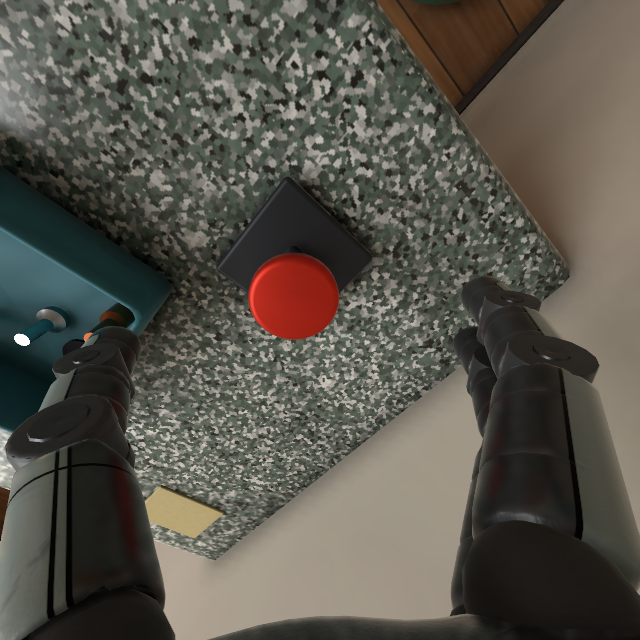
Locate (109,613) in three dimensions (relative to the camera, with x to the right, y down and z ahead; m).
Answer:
(-0.028, 0.040, 0.041)

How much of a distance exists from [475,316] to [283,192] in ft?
0.522

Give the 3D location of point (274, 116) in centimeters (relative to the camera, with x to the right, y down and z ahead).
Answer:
(-3.1, -13.8, 20.7)

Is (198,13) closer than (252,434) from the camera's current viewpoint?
Yes

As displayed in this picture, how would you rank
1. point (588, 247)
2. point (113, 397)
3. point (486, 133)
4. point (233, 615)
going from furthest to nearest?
point (486, 133) → point (233, 615) → point (588, 247) → point (113, 397)

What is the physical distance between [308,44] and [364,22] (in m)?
0.036

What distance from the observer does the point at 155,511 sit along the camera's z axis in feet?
1.252

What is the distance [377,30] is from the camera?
19.1cm

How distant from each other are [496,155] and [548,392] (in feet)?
1.992

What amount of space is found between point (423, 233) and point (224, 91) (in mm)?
174

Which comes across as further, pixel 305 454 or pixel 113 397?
pixel 305 454

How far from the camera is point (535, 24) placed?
75.7 cm

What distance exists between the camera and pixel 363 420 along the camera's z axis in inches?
13.38

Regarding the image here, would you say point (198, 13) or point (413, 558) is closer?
point (198, 13)

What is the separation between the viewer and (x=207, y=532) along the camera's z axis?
1.363ft

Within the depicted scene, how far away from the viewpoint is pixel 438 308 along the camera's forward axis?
28.2 cm

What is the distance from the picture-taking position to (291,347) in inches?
11.45

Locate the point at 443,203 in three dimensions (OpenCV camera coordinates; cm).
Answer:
(9.7, -9.2, 24.0)

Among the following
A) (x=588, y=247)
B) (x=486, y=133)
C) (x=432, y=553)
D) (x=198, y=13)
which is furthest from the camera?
(x=486, y=133)

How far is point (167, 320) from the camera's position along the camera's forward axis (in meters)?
0.270

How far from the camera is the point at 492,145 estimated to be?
21.88 inches

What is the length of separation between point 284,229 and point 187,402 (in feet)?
0.675

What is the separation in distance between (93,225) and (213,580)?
0.472 m
